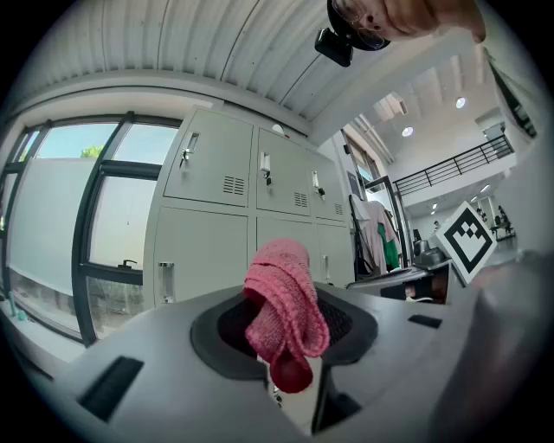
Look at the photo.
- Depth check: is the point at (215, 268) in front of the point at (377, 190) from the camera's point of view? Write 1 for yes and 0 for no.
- 1
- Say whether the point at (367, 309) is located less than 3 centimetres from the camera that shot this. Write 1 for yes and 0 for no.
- 0
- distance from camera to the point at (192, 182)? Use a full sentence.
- Seen from the camera, the point at (192, 182) lies at a depth of 34.8 centimetres.
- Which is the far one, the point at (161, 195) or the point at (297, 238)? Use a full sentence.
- Ranking the point at (161, 195) and the point at (297, 238) by depth, the farther comes out as the point at (297, 238).
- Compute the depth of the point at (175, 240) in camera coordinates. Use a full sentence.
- Seen from the camera, the point at (175, 240) lies at a depth of 29.2 centimetres.
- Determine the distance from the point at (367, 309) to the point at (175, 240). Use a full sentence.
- The point at (175, 240) lies at a distance from the point at (367, 309) of about 40.1 centimetres.
